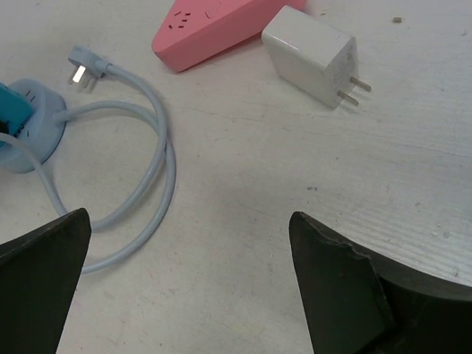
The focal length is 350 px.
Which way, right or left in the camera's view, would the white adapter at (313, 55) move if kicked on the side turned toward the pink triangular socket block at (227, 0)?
right
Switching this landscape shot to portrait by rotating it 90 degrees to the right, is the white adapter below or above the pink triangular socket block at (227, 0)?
below
